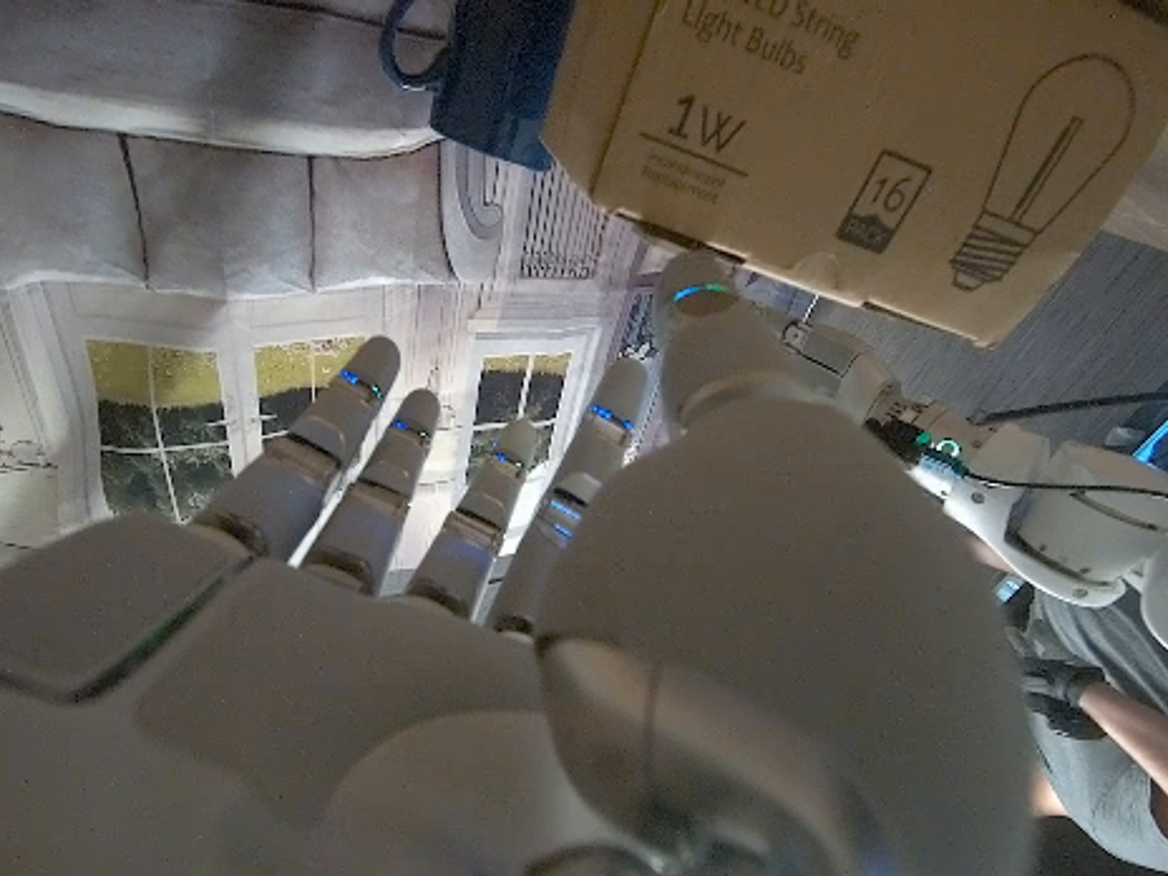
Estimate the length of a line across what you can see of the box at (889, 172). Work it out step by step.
Actual size ≈ 16.0 cm
Edge pixels: (570, 172), (1134, 172)
Size in the image = 1134 - 570 = 564 px
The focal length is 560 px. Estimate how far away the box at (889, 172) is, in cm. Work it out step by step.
Depth = focal length * actual size / size in the image = 560 * 16.0 / 564 = 15.9 cm
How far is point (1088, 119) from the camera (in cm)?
15.3
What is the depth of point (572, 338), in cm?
93.9
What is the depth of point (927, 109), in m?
0.152
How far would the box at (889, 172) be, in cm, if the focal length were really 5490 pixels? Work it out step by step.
Depth = focal length * actual size / size in the image = 5490 * 16.0 / 564 = 155.7 cm
